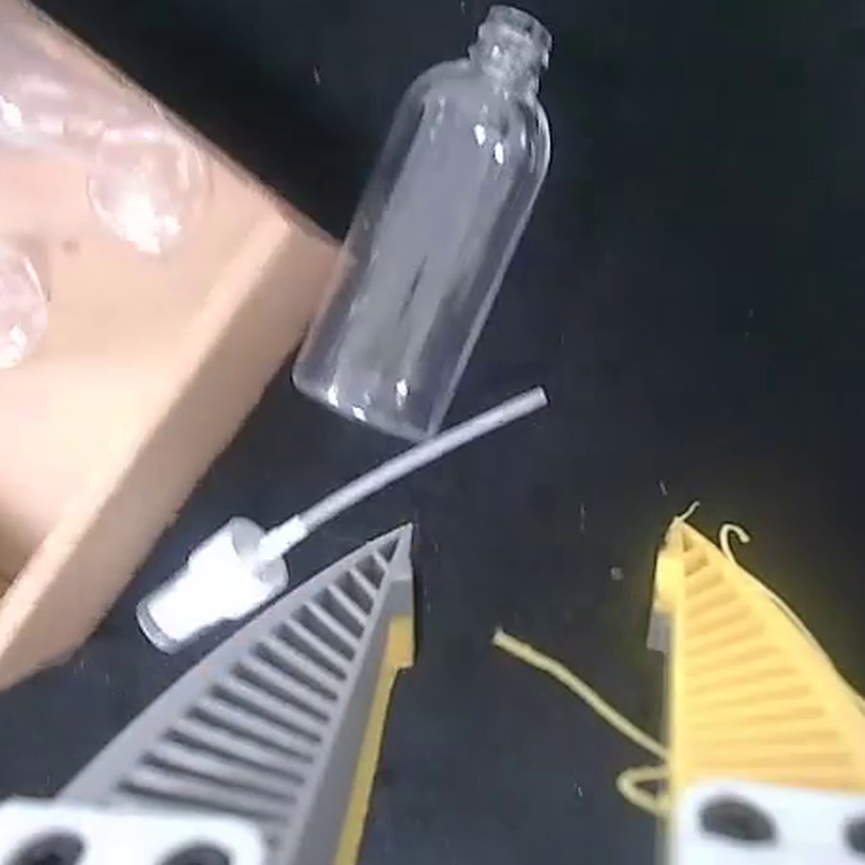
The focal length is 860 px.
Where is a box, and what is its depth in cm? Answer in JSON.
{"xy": [63, 460], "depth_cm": 28.6}
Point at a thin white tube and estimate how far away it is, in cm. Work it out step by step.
Location: (281, 537)
Edges: (258, 552), (541, 390)
Apparent span = sqrt((541 - 258)^2 + (552 - 390)^2) = 326 px
Physical span: about 10.4 cm
Distance = focal length * physical span / apparent span = 860 * 10.4 / 326 = 27.4 cm
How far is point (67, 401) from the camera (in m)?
0.286
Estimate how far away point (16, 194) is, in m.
0.285
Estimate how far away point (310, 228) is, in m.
0.236
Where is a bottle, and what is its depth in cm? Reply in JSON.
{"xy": [439, 224], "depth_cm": 23.0}
